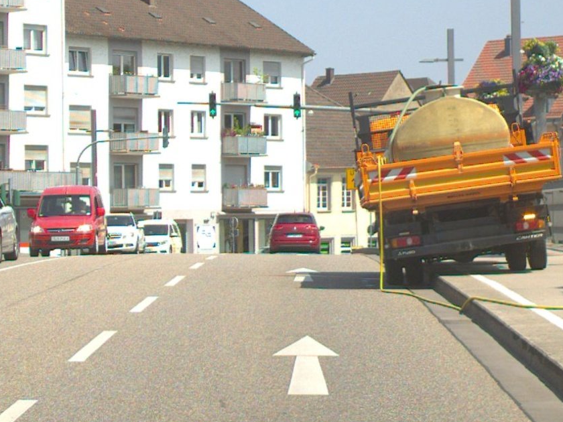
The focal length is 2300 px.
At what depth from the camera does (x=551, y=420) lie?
13.5 metres

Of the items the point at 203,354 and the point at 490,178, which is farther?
the point at 490,178

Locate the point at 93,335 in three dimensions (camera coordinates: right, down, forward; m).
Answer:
(-1.65, 1.08, 20.08)

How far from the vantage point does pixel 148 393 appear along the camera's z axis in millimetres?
15069

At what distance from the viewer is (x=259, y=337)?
19.9 meters

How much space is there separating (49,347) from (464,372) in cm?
370

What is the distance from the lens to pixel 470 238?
28055 mm

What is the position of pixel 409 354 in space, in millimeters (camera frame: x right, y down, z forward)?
(1006, 1127, 18219)

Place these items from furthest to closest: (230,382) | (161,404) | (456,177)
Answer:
(456,177) > (230,382) > (161,404)

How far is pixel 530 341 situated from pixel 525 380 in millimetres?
2116

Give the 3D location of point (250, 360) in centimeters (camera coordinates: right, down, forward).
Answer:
(-24, 113, 1759)

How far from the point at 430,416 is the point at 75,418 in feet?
6.93

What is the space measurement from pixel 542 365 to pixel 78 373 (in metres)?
3.48

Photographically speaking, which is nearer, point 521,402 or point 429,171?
point 521,402

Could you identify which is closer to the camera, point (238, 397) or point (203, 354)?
point (238, 397)

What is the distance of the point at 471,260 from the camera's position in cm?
2897

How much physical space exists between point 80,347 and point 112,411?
477 centimetres

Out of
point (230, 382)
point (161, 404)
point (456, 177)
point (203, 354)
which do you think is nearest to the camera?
point (161, 404)

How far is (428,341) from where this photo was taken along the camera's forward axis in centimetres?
1960

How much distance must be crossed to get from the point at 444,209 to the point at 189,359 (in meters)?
11.1

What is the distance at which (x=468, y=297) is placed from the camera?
25751mm

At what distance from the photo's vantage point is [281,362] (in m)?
17.3

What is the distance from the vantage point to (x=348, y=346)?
18.9 metres
